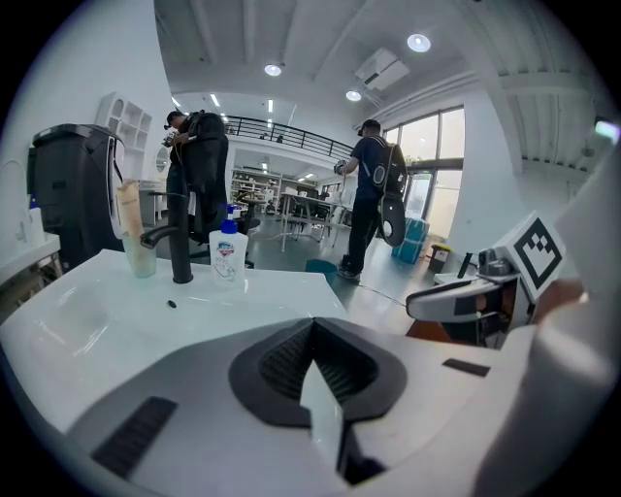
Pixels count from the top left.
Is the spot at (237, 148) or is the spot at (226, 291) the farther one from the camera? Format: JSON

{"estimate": "spot at (237, 148)"}

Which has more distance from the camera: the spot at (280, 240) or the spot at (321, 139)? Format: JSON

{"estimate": "spot at (321, 139)"}

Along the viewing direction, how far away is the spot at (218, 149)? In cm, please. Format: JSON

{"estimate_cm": 64.4}

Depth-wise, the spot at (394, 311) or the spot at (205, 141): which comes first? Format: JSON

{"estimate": "spot at (205, 141)"}

